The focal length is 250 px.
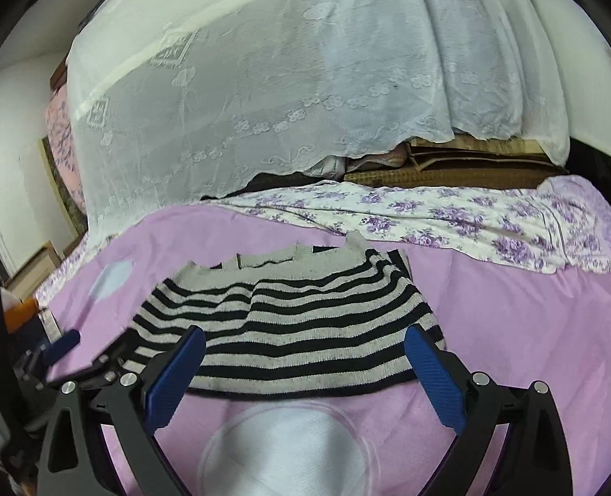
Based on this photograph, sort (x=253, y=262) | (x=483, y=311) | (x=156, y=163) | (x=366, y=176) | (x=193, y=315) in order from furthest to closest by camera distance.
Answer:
1. (x=156, y=163)
2. (x=366, y=176)
3. (x=253, y=262)
4. (x=193, y=315)
5. (x=483, y=311)

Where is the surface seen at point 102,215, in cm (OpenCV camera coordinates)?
(-90.9, -15.5, 82.8)

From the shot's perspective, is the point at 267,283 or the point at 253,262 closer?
the point at 267,283

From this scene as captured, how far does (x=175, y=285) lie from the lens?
377mm

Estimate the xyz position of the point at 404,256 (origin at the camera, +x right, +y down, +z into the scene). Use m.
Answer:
(0.141, 0.011, 0.335)

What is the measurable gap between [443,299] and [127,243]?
33.93 inches

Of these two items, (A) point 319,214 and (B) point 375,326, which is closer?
(B) point 375,326

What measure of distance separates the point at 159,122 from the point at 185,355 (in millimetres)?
865

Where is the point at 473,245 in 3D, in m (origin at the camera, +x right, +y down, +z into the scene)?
(0.267, -0.007, 0.330)

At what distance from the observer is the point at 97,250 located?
0.722 m

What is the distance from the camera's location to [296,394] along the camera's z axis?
8.13 inches

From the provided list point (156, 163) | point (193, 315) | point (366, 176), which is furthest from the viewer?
point (156, 163)

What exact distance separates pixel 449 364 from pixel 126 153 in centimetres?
107.0

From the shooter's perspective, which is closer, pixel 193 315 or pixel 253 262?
pixel 193 315

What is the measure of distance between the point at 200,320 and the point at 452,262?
14.10 inches

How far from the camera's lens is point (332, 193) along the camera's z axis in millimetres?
546

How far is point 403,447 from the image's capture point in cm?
14.0

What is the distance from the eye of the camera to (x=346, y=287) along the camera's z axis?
30.5 centimetres

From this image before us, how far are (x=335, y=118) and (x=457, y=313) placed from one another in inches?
20.80

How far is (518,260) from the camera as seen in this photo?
27.2 centimetres

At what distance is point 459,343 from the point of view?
21.2 centimetres

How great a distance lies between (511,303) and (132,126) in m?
1.119

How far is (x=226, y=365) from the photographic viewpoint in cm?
22.9
